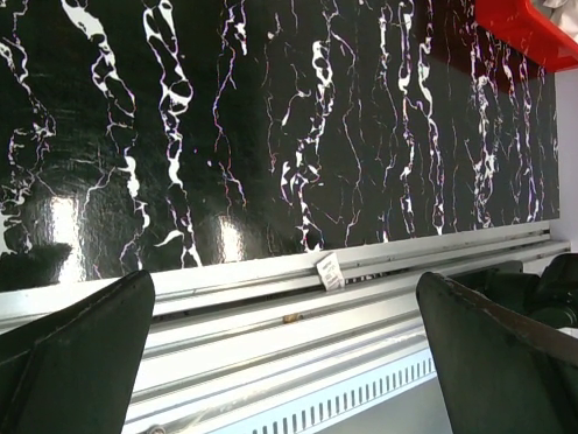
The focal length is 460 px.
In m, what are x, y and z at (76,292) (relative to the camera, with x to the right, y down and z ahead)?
(-0.141, 0.050, 0.301)

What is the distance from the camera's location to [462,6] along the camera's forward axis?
0.607 metres

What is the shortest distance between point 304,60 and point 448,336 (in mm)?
355

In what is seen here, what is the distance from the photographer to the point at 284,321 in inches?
16.27

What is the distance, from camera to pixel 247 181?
1.272 ft

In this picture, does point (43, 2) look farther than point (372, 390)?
No

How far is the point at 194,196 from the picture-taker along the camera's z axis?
1.171 feet

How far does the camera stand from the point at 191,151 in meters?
0.356

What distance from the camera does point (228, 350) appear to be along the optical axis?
1.219 ft

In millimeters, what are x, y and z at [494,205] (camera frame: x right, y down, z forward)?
(299, -16, 653)

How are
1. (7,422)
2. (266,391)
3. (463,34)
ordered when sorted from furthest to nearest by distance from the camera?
(463,34), (266,391), (7,422)

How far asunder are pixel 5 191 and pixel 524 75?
739 mm

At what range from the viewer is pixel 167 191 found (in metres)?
0.343

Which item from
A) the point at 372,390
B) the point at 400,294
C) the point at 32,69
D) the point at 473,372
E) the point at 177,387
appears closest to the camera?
the point at 473,372

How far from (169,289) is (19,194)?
120 mm

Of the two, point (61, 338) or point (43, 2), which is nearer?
point (61, 338)

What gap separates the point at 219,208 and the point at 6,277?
156 mm

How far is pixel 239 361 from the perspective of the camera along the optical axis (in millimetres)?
378

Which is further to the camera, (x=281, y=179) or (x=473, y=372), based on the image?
(x=281, y=179)

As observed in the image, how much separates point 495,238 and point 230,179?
1.494ft

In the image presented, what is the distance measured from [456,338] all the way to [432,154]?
0.469 meters

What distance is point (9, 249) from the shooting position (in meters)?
0.278

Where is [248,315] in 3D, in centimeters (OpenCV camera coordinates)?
(-3.4, 8.4, 38.4)
